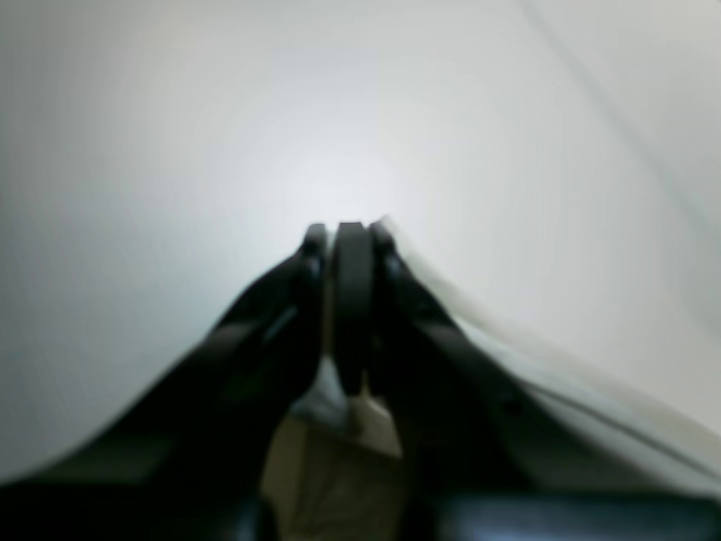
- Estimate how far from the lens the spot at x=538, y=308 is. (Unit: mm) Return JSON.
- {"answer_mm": 248}
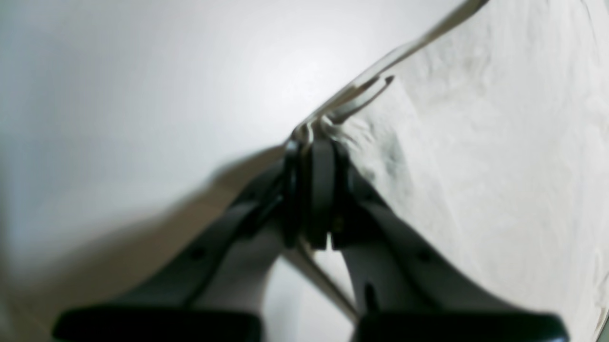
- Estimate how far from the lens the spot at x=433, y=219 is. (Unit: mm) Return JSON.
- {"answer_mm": 163}
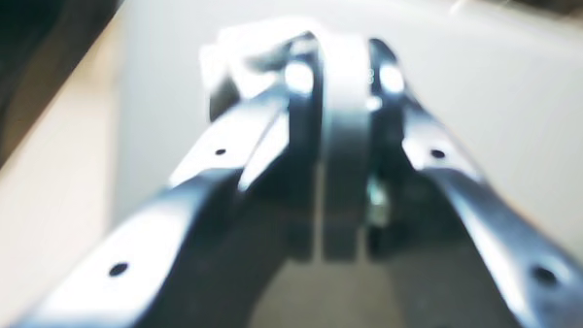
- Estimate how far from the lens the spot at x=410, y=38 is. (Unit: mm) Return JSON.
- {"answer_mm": 525}
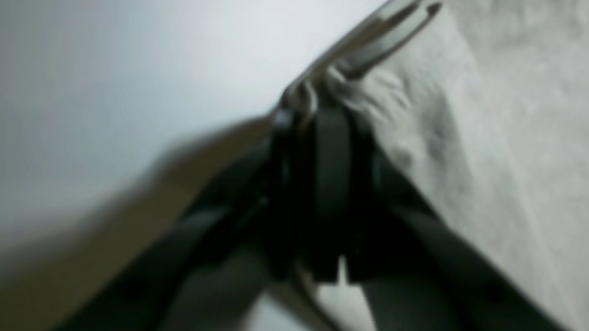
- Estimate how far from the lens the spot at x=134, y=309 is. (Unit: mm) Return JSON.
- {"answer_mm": 61}
